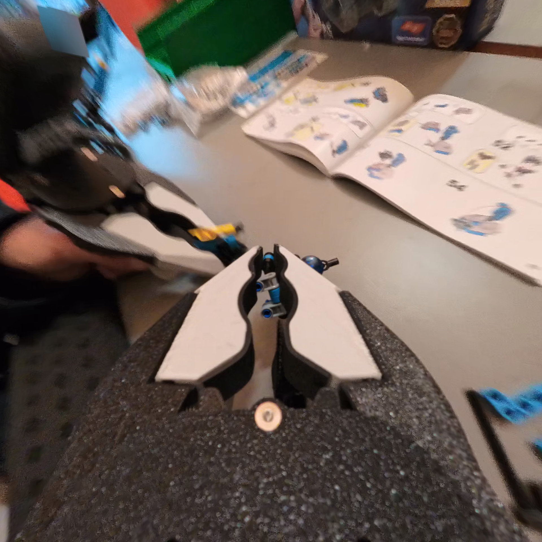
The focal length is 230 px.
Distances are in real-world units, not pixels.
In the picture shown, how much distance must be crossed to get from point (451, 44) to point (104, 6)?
944 mm

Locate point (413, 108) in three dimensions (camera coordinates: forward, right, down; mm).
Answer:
(230, 144, -164)

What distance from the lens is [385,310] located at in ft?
0.534

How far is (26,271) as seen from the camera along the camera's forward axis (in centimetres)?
20.1

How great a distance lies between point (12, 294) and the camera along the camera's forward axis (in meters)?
0.208

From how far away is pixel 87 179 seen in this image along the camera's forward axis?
0.562ft

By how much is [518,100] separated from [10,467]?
510 millimetres

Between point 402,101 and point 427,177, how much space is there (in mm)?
113

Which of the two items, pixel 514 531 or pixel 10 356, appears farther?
pixel 10 356

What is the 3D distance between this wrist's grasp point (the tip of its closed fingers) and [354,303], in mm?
77

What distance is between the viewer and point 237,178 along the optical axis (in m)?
0.290

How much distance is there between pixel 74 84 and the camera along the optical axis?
0.131m

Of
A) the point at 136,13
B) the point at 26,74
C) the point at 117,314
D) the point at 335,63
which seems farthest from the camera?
the point at 136,13

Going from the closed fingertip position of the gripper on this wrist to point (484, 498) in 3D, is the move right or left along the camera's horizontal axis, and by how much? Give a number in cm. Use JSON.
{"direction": "right", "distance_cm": 4.1}

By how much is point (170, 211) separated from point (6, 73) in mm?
104

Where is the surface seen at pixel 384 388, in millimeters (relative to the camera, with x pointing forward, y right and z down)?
(61, 30, 31)

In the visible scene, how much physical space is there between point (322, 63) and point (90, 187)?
0.392 meters

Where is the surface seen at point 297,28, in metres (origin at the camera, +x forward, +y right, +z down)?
(0.429, 0.050, -0.458)

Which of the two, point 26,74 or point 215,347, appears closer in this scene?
point 215,347

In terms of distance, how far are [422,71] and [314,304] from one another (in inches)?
13.90

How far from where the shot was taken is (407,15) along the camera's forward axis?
282mm

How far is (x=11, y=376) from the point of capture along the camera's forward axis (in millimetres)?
204

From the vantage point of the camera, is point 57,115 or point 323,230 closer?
point 57,115

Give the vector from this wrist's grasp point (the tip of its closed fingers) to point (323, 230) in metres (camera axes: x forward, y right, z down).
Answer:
(0.059, 0.049, -0.022)

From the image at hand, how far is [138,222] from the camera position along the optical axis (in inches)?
6.90

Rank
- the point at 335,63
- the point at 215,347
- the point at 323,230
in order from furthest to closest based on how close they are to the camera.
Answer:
the point at 335,63 → the point at 323,230 → the point at 215,347

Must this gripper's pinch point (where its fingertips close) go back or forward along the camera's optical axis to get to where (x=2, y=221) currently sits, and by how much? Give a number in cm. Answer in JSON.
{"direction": "forward", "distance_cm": 5.0}
